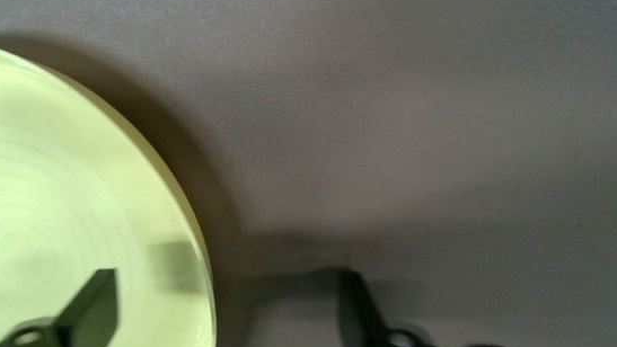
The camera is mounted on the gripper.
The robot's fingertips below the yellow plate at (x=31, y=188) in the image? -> Yes.
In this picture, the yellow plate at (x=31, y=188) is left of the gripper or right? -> Left.
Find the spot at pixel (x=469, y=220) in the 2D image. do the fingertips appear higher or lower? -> Lower.
